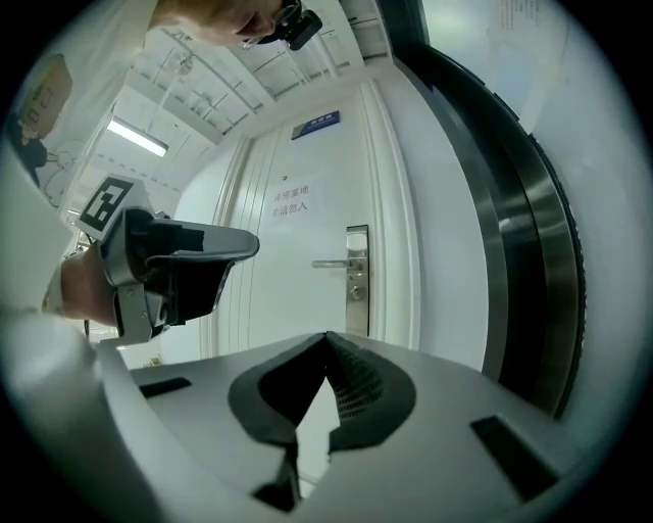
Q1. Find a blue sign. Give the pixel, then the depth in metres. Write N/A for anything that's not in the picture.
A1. (317,125), 0.66 m

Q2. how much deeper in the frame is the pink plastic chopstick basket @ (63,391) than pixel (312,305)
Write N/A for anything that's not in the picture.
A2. N/A

